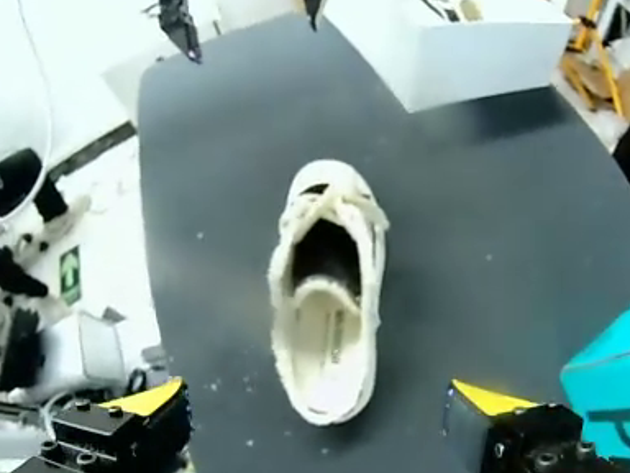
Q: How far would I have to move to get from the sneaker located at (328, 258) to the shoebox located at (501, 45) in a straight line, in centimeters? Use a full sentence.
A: The vector from the sneaker located at (328, 258) to the shoebox located at (501, 45) has a length of 37.4 cm.
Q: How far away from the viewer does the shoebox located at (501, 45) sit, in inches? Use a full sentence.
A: Measured from the camera, the shoebox located at (501, 45) is 13.6 in away.
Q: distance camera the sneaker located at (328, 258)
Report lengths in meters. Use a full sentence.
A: Looking through the camera, the sneaker located at (328, 258) is about 0.288 m away.
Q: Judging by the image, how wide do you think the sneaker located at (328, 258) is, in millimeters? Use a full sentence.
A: The real-world width of the sneaker located at (328, 258) is close to 85 mm.
